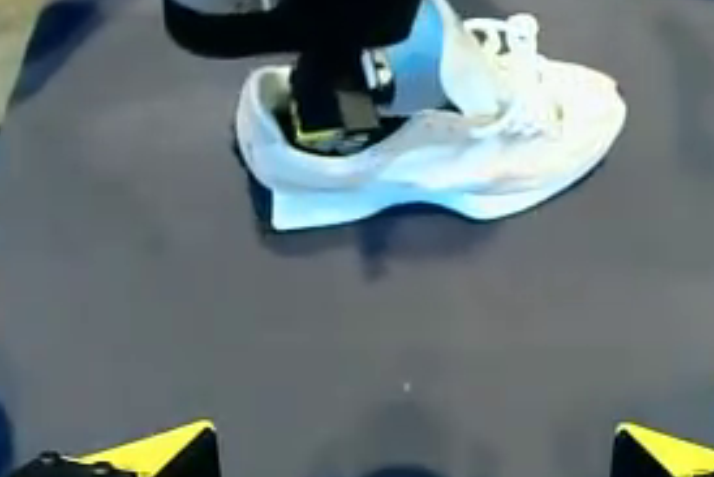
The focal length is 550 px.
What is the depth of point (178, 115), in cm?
44.3
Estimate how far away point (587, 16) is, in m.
0.493
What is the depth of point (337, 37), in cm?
22.8
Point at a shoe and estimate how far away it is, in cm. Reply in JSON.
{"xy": [522, 126], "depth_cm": 35.4}
